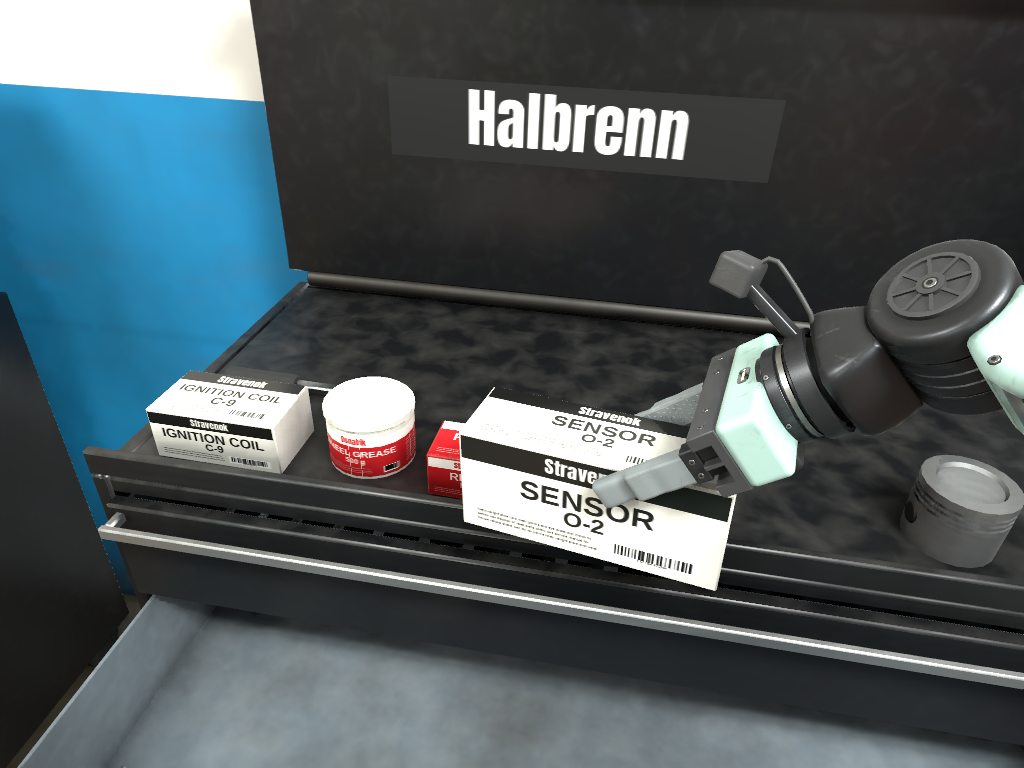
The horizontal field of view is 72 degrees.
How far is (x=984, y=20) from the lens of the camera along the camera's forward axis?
2.544ft

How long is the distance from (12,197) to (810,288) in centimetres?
135.8

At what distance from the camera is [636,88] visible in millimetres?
874

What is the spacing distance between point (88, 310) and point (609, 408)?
1.092 metres

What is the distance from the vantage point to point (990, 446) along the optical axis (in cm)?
80.6

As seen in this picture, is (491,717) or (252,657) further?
(252,657)

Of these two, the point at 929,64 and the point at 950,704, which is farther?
the point at 929,64

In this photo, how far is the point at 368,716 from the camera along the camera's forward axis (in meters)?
0.806

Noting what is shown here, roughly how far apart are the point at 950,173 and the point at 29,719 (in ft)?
6.013

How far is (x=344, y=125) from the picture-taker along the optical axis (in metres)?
0.963

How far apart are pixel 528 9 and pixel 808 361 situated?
63.8 centimetres

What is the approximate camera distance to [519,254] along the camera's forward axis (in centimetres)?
101.5

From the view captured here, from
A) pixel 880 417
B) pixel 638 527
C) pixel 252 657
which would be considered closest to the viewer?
pixel 880 417

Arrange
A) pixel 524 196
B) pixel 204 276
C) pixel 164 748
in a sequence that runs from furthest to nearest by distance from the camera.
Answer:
pixel 204 276 > pixel 524 196 > pixel 164 748

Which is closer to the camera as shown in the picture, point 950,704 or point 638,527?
point 638,527

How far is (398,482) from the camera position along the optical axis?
28.48 inches

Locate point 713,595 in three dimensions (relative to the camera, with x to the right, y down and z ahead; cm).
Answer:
(18.2, 19.1, 63.8)

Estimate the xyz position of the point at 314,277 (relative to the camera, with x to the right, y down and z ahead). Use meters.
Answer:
(-0.306, -0.165, 1.093)

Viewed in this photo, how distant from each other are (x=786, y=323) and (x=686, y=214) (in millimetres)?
550

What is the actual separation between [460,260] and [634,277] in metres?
0.254

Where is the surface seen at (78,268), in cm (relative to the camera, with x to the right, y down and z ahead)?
(-81.4, -21.7, 132.7)

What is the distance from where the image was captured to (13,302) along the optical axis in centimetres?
139.8

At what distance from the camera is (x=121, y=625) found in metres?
1.761
